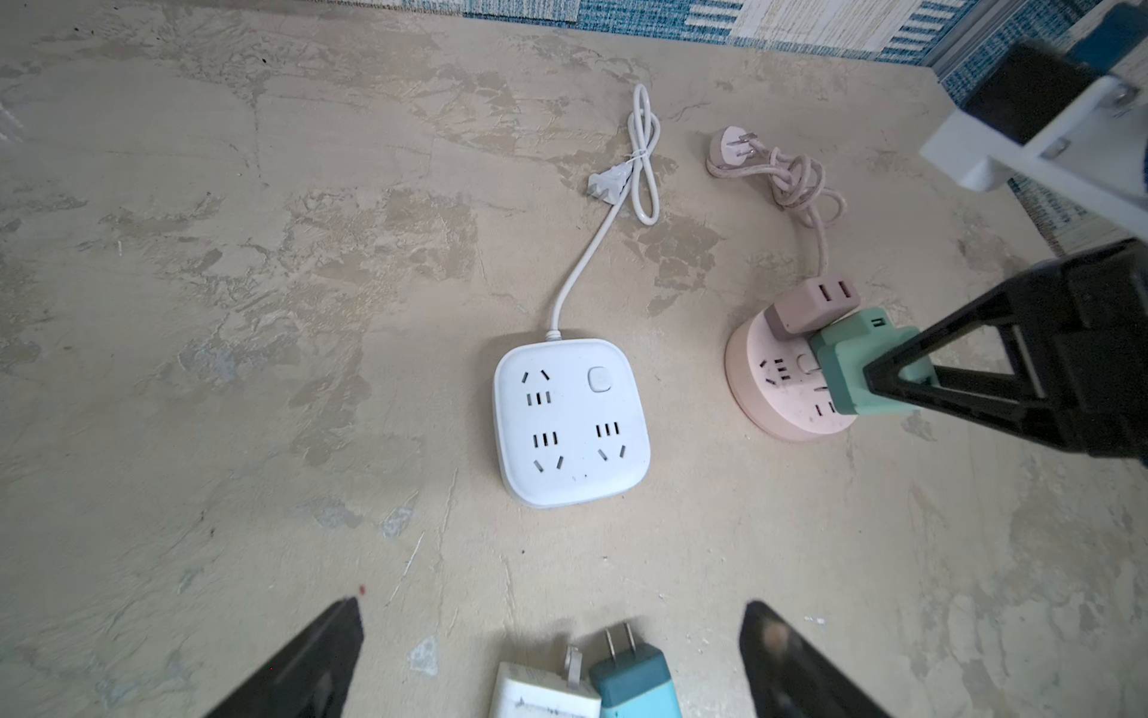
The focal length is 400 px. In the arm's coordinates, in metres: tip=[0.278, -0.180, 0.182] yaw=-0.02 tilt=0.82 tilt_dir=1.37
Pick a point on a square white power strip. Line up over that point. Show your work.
Square white power strip: at (572, 423)
Where the gripper would land: (495, 529)
Offset right in the picture ≈ 0.045 m
Offset up in the picture ≈ 0.059 m
Picture right, in the arm's axes = (cos(yaw), sin(yaw)) = (cos(-0.02), sin(-0.02)) = (1.000, -0.020)
Picture up, in the arm's axes = (-sin(yaw), cos(yaw)) = (0.020, 1.000)
Move = offset right × picture right + offset up × picture up = 0.045 × (1.000, -0.020) + 0.059 × (0.020, 1.000) = (0.046, 0.058) m
Target = tip + move = (0.278, -0.180) + (0.046, 0.058) = (0.324, -0.122) m
Length of the move = √(0.046² + 0.058²) = 0.074 m
Lined up already (within 0.02 m)? 0.074 ≥ 0.02, so no
